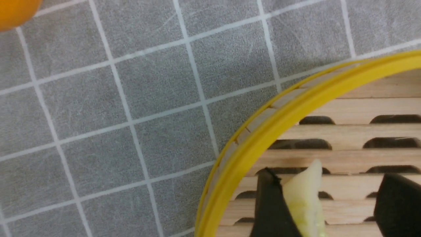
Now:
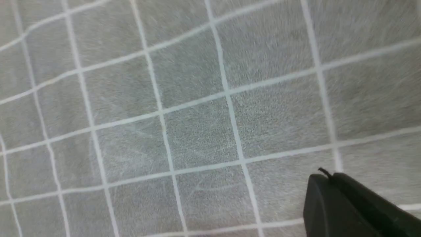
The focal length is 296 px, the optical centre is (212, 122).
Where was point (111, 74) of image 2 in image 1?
out of view
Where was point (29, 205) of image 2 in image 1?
out of view
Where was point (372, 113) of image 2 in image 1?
out of view
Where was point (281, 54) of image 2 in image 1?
out of view
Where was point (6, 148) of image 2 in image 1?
out of view
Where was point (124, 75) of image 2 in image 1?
out of view
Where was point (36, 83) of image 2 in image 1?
out of view
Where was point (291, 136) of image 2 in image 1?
out of view
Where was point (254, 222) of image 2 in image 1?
out of view
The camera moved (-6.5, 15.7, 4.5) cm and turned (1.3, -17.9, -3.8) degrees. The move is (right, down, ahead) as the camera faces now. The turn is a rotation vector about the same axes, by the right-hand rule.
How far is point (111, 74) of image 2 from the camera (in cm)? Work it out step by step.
Same point in image 1: out of view, so can't triangulate
Depth ~ 19.2 cm
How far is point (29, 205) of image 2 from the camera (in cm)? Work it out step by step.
Same point in image 1: out of view, so can't triangulate
Depth ~ 22.4 cm
